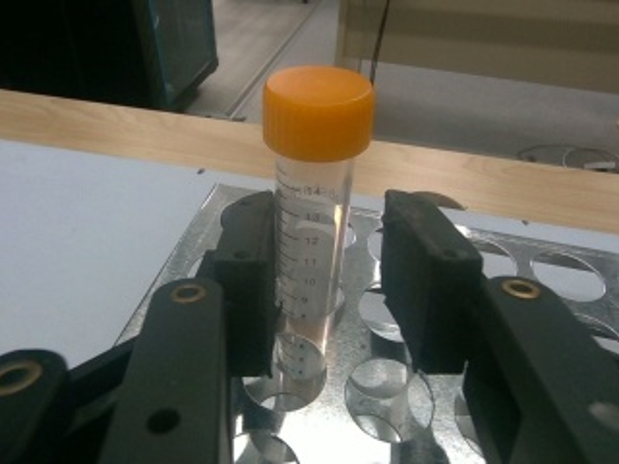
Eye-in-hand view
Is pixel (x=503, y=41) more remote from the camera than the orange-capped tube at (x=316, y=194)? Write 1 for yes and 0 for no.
1
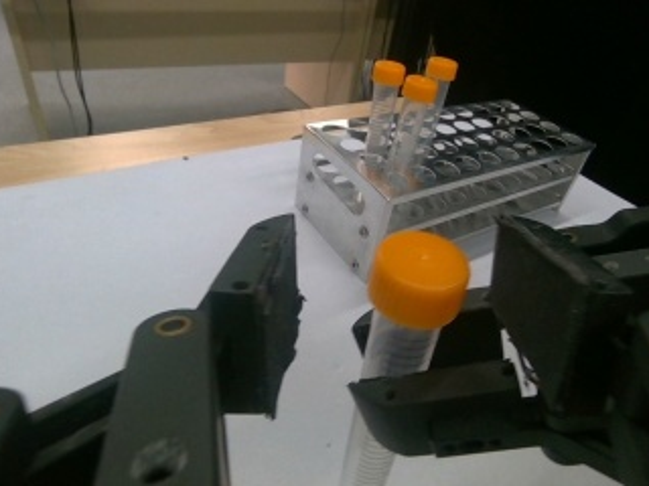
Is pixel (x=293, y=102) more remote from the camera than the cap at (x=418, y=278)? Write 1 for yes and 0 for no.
1
